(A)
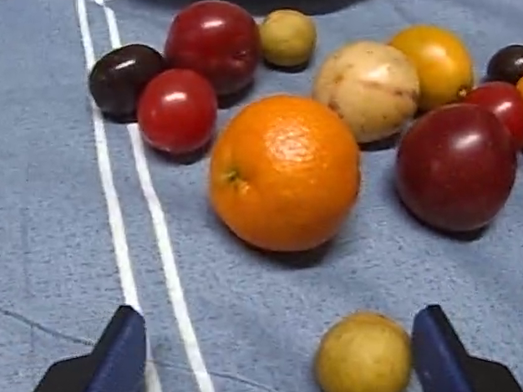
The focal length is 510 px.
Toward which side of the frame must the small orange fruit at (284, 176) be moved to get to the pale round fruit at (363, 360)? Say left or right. right
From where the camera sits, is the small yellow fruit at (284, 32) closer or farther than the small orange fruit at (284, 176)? farther
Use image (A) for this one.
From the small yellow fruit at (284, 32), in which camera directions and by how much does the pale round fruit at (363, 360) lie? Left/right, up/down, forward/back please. right by 1.7 cm, down by 10.6 cm, back by 10.2 cm
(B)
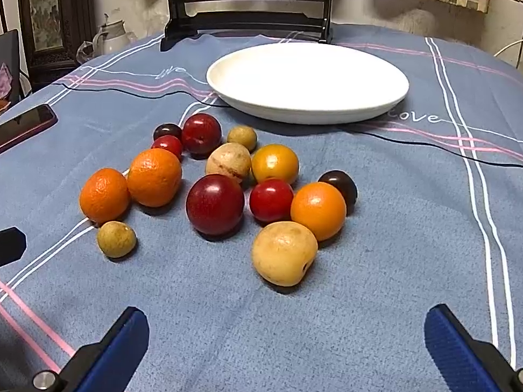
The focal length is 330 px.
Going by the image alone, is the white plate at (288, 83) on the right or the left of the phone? right
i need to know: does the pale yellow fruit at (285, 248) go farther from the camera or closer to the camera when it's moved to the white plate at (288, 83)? farther
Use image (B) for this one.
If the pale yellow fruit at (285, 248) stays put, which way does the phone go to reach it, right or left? right
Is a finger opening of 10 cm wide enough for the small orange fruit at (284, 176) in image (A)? yes
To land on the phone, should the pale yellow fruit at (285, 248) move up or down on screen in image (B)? up
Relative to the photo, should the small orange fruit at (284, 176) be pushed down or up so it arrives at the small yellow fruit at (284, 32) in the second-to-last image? up
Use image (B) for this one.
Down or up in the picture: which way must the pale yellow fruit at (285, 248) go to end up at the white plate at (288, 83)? up
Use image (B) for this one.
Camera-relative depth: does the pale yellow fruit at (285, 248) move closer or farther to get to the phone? farther
